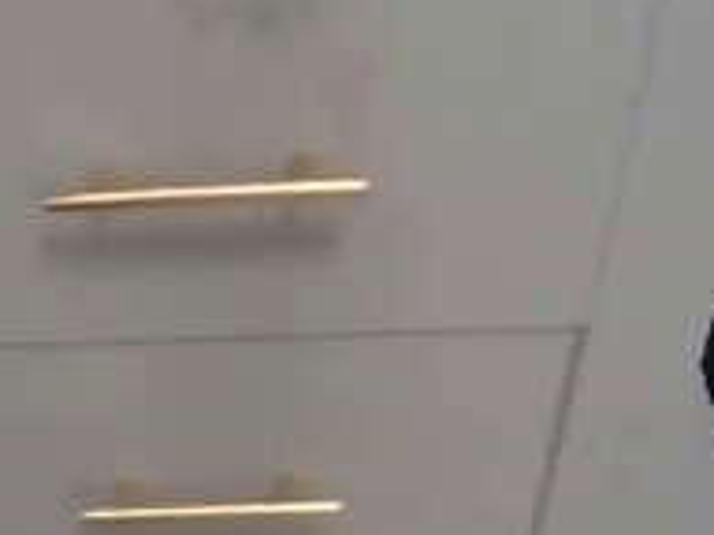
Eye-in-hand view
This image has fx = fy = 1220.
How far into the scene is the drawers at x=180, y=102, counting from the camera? 59.3 centimeters
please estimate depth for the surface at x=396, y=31 58.9 centimeters
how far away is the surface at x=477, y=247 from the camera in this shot 67.9 centimeters
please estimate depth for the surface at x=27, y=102 57.9 centimeters
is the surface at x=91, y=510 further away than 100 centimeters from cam No
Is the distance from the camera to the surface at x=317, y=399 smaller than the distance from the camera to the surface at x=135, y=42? No
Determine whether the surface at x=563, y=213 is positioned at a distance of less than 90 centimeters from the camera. Yes
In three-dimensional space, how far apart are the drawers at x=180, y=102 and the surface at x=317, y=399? 22.1 centimeters
